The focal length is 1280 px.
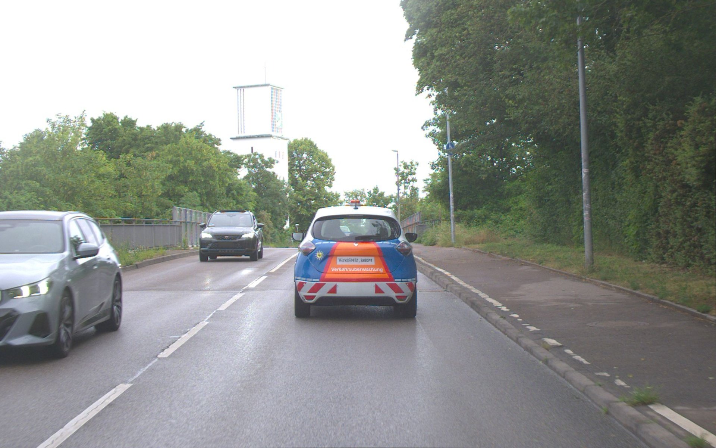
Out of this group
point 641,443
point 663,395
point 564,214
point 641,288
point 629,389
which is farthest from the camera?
point 564,214

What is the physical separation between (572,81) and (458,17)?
1277 cm

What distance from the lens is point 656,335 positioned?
14.3 m

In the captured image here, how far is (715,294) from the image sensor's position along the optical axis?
17.7 m

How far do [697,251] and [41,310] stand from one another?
14035mm

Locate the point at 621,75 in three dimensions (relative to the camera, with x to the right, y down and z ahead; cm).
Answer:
(529, -283, 2542)

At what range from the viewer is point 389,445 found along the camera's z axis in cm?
821

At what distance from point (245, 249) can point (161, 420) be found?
31.5 metres

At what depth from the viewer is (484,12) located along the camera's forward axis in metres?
34.8

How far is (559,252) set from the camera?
3316 cm

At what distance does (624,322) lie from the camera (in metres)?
15.8

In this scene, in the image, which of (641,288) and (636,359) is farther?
(641,288)

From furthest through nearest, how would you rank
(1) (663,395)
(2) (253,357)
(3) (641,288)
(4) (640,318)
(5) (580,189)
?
(5) (580,189) > (3) (641,288) > (4) (640,318) > (2) (253,357) > (1) (663,395)

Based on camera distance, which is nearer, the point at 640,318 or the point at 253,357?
the point at 253,357

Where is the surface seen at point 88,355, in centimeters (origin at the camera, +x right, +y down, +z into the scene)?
(-279, 141, 1336)

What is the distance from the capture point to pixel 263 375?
11.7 m

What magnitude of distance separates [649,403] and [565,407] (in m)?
0.87

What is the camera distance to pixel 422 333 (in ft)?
52.8

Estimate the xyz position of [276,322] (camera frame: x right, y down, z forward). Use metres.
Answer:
(-1.08, 1.39, 17.43)

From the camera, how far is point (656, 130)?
24.0 m

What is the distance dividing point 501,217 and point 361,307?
46581 millimetres

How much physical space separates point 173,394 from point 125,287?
18.2ft
